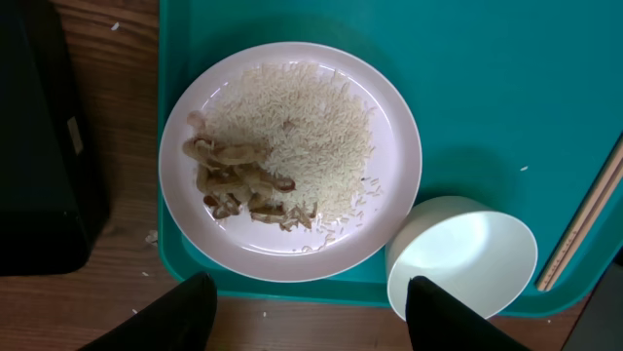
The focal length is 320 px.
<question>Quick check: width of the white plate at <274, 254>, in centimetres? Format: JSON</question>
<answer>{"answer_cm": 18.2}</answer>
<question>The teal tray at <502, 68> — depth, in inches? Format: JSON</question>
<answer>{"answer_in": 9.0}</answer>
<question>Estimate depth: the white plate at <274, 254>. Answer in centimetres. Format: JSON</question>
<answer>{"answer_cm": 26.7}</answer>
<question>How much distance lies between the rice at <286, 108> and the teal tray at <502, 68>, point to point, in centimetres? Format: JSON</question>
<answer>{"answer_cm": 16.0}</answer>
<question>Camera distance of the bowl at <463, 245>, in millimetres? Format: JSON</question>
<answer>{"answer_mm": 288}</answer>
